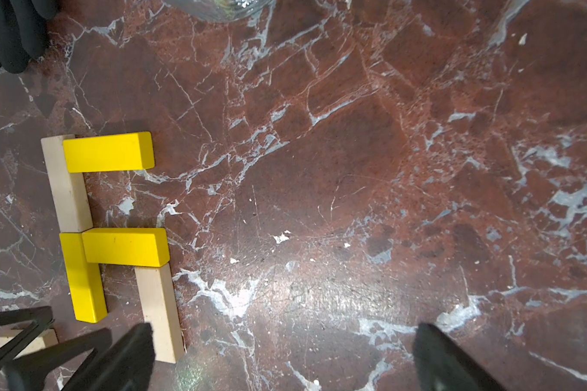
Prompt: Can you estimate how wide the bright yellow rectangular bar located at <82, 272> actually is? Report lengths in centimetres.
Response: 3.3 cm

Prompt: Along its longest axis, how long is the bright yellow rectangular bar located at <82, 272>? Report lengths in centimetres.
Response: 9.0 cm

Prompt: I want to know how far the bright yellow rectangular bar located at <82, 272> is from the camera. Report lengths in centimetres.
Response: 29.5 cm

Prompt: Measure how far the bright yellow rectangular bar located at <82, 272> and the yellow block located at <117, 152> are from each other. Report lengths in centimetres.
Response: 13.2 cm

